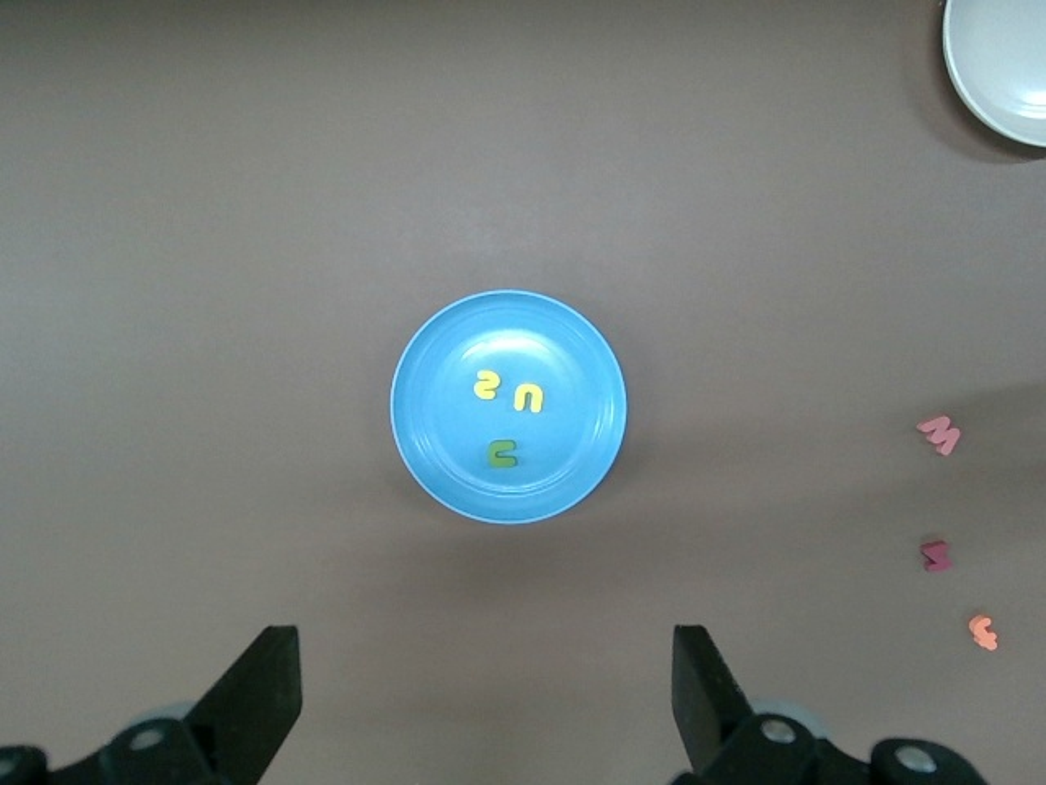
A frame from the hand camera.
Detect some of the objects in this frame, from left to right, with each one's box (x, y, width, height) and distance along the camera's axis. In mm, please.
blue plate: [391, 289, 235, 236]; 547 mm
yellow letter: [474, 370, 26, 31]; 543 mm
yellow letter: [515, 383, 28, 31]; 545 mm

